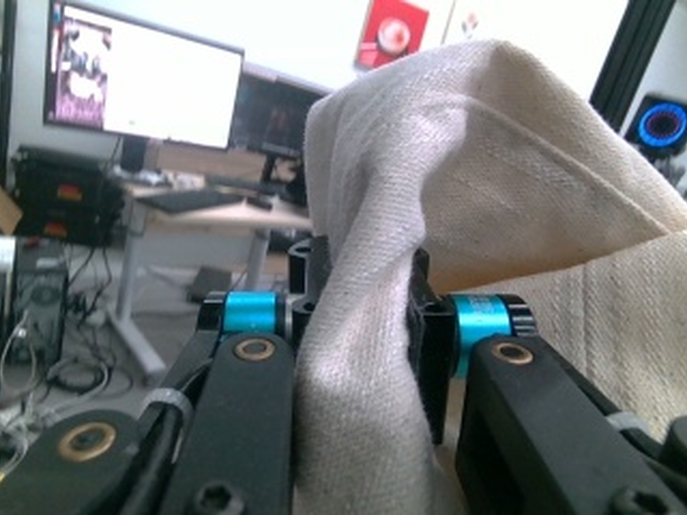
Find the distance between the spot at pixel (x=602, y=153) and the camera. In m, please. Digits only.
0.109
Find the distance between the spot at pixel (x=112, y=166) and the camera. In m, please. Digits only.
1.633
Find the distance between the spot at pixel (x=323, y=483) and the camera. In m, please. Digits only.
0.072
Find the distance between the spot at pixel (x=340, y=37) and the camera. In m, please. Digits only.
3.196
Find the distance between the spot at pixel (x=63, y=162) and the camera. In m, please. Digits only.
2.324
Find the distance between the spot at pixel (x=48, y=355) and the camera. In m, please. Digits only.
1.491
